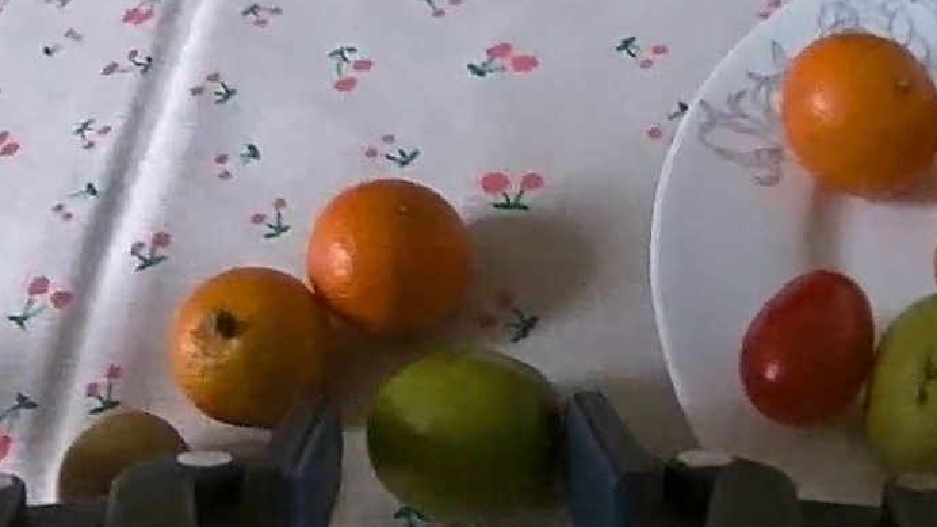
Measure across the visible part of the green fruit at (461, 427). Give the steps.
True size ≈ 2.8 cm
Edges: (461, 347), (461, 520)
Apparent size = 520 − 347 = 173 px
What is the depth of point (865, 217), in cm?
19.3
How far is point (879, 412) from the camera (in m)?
0.14
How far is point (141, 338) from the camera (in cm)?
21.9
